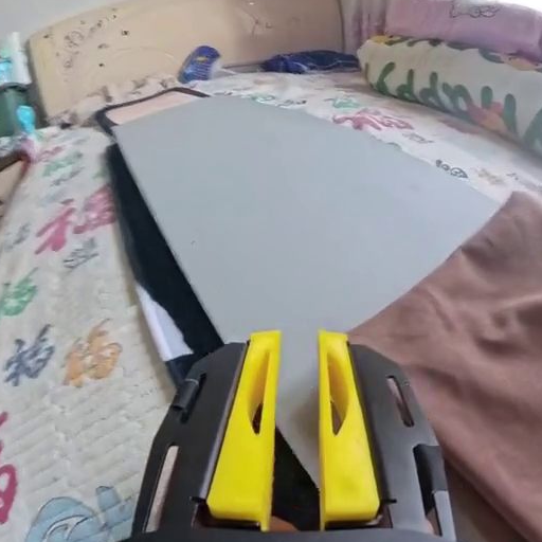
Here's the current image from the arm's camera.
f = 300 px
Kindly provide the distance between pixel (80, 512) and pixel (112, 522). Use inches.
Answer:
1.6 inches
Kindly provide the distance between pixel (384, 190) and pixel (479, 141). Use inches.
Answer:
27.2 inches
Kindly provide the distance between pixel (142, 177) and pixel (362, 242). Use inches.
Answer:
21.4 inches
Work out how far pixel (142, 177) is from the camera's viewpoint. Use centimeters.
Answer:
67.5 centimeters
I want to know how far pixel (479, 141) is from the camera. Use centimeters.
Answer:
85.7 centimeters
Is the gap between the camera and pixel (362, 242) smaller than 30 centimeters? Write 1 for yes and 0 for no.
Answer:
0
